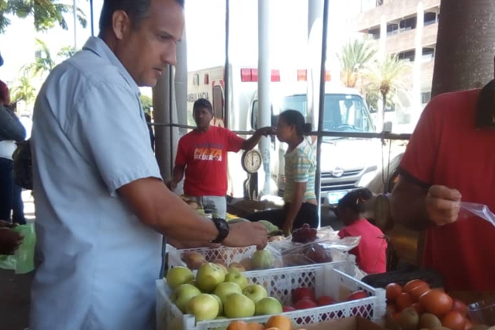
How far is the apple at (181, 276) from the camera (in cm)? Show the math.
Endpoints: (165, 277), (194, 277)
Actual size ≈ 11.5 cm
Size in the image = 194 - 165 = 29 px
Focal length ≈ 520 px
Depth = focal length · actual size / size in the image = 520 · 11.5 / 29 = 206.2 cm
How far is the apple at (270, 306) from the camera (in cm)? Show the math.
Endpoints: (255, 306), (282, 305)
Actual size ≈ 9.7 cm
Size in the image = √((282 - 255)² + (306 - 305)²) = 27 px
Depth = focal length · actual size / size in the image = 520 · 9.7 / 27 = 186.8 cm
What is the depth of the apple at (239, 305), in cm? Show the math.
Endpoints: (223, 305), (255, 305)
Actual size ≈ 11.1 cm
Size in the image = 255 - 223 = 32 px
Depth = focal length · actual size / size in the image = 520 · 11.1 / 32 = 180.4 cm
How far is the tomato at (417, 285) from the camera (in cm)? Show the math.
Endpoints: (403, 290), (427, 283)
Actual size ≈ 9.2 cm
Size in the image = √((427 - 403)² + (290 - 283)²) = 25 px
Depth = focal length · actual size / size in the image = 520 · 9.2 / 25 = 191.4 cm
